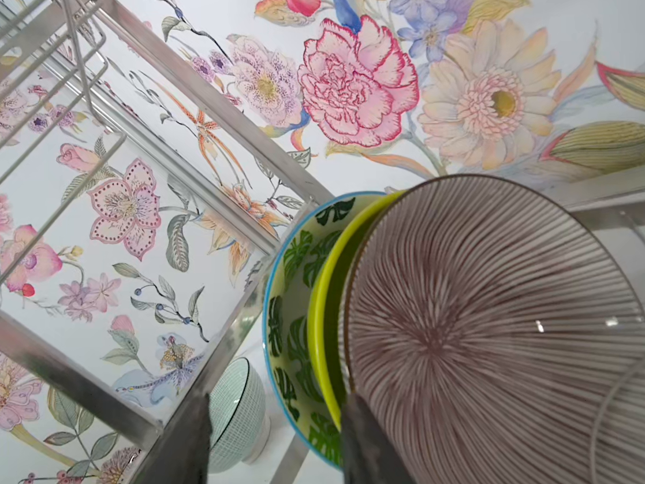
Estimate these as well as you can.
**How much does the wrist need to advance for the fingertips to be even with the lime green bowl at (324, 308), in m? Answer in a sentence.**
Only counting the approach direction, the lime green bowl at (324, 308) is forward of the fingertip plane by 0.052 m.

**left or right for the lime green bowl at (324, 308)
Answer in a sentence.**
Relative to the gripper, the lime green bowl at (324, 308) is on the right.

